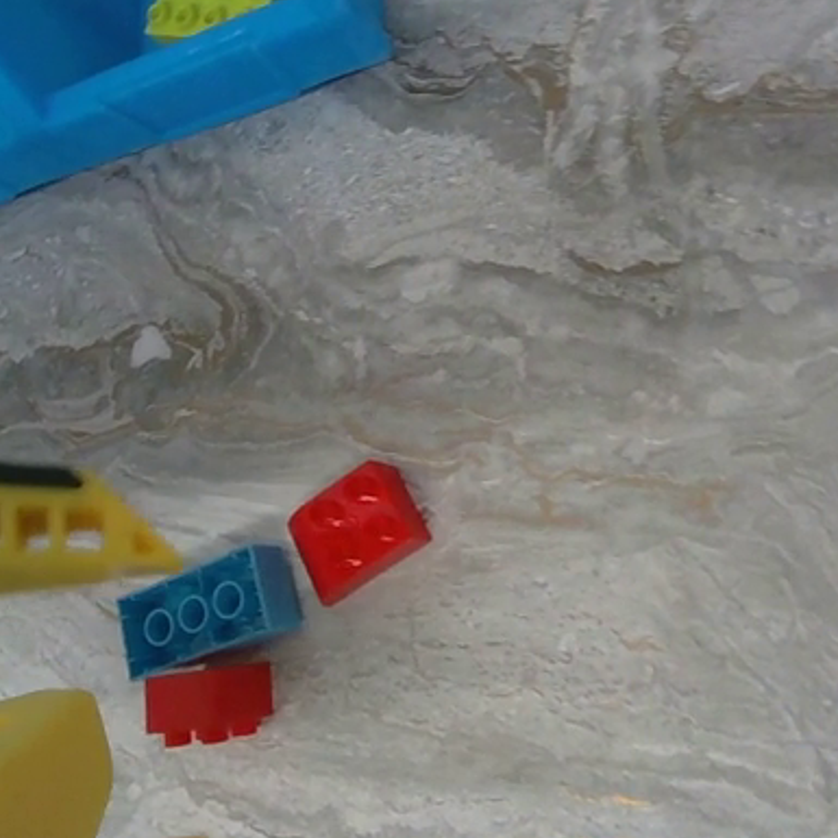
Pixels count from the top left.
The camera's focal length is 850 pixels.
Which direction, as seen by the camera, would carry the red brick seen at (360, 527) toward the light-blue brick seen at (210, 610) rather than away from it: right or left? Left.
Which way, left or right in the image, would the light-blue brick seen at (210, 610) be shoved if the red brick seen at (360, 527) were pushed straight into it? Left.
